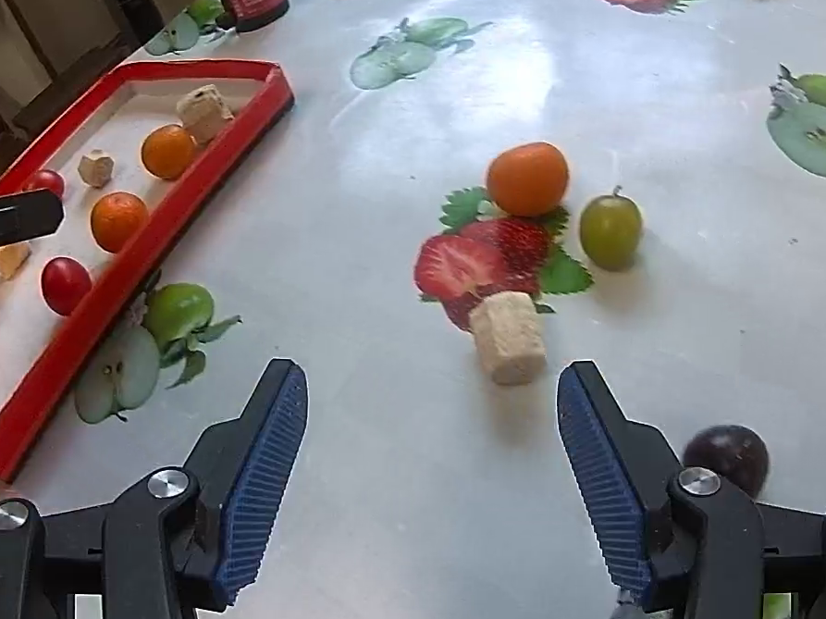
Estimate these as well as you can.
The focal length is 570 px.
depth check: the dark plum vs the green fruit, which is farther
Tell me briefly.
Probably the green fruit.
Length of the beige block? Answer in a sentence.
It measures roughly 3.3 centimeters.
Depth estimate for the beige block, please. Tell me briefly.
Close to 18.3 centimeters.
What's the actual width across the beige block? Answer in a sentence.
I'd estimate 2.3 centimeters.
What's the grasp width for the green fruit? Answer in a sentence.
It measures about 2.5 centimeters.
